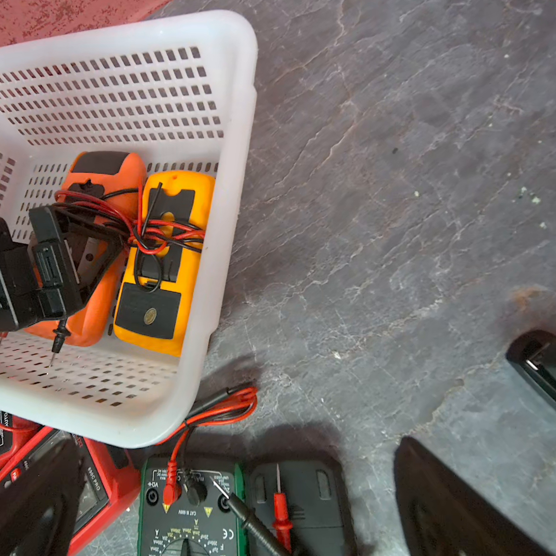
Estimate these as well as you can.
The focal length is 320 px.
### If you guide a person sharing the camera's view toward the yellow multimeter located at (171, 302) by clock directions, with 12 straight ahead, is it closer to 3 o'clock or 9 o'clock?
9 o'clock

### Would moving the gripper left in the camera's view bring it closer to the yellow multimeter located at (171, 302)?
yes

